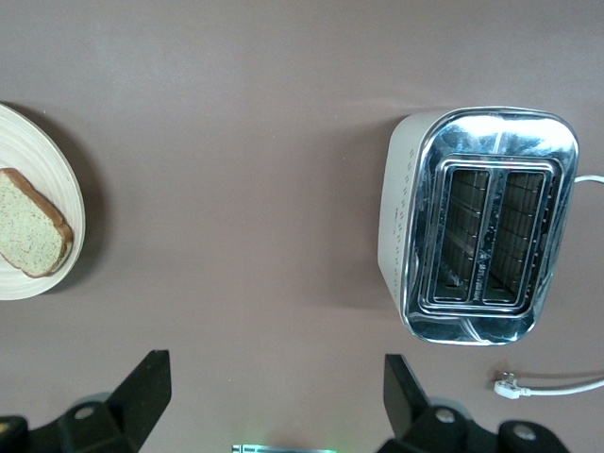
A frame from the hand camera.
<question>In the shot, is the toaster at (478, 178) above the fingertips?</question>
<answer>yes</answer>
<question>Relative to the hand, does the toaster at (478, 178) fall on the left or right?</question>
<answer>right</answer>
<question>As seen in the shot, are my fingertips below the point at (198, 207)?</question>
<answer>yes</answer>
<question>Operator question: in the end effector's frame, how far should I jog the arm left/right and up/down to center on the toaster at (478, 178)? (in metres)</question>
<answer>right by 0.187; up by 0.085</answer>
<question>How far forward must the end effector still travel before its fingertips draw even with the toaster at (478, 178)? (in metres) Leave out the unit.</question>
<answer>0.208</answer>
